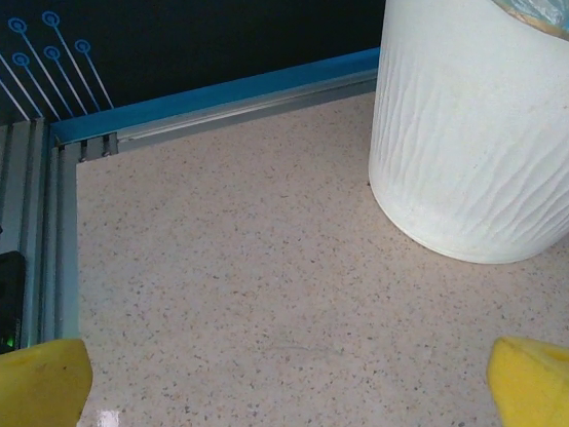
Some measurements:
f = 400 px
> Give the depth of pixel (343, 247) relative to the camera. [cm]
41.3 cm
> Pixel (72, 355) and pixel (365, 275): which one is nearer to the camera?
pixel (72, 355)
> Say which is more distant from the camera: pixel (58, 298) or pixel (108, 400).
pixel (58, 298)
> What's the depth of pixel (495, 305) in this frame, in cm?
37.4 cm
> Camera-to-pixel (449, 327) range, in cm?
36.4 cm
